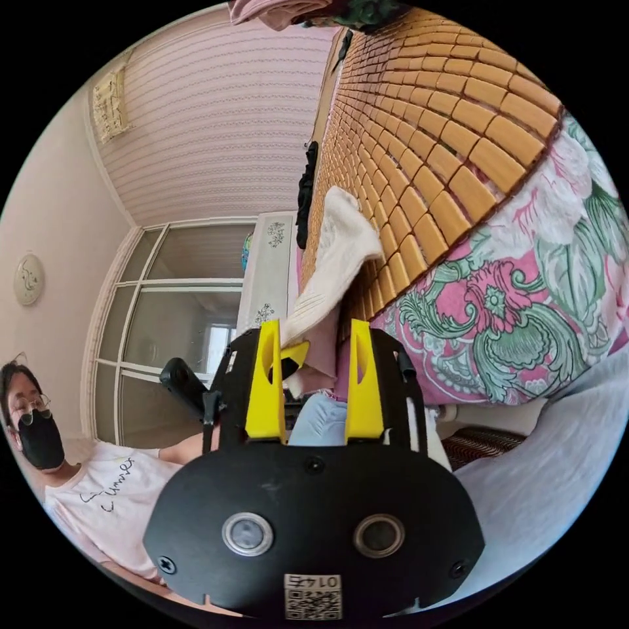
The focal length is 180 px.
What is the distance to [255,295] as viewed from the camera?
5.507 ft

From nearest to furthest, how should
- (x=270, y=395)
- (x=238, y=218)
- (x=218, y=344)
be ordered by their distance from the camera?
(x=270, y=395), (x=218, y=344), (x=238, y=218)

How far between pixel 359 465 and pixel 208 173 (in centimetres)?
249.4

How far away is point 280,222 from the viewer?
2017 mm

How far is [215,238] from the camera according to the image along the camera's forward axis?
2103 mm

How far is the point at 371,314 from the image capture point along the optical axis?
231 mm

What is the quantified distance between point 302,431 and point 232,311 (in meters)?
1.546

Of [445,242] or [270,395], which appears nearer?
[270,395]

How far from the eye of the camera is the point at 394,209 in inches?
6.37

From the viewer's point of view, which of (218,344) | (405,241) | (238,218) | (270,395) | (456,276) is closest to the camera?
(270,395)

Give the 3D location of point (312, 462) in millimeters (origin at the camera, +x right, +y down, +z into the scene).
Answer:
(-1, 42, 46)

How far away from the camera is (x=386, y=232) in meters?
0.187

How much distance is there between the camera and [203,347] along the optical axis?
5.264 ft

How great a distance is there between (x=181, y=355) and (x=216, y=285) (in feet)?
2.650

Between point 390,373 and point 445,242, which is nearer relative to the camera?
point 390,373

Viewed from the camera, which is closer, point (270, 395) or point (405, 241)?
point (270, 395)

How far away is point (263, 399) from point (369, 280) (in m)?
0.212

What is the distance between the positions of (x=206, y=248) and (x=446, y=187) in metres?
2.594

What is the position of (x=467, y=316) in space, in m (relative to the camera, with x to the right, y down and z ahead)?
(0.101, -0.003, 0.096)

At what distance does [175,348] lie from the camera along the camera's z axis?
1553mm

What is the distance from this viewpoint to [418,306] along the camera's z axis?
146mm

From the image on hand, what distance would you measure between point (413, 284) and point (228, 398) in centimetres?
16.5

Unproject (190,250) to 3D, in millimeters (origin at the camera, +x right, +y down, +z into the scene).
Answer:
(-1638, -940, 2004)
